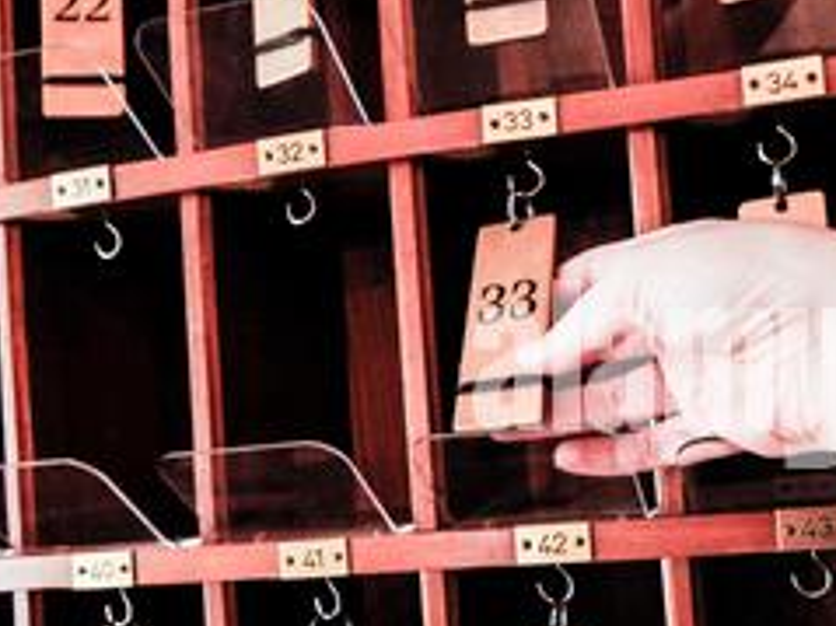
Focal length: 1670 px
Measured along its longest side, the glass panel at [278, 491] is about 0.096m.
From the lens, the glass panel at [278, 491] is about 0.653m away.
